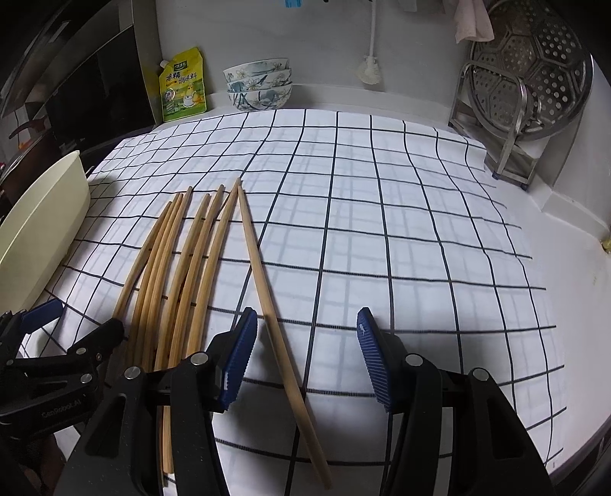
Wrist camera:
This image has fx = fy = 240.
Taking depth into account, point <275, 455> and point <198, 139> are 382 millimeters apart.
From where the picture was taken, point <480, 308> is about 130 millimeters away.
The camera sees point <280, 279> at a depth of 150 millimeters.
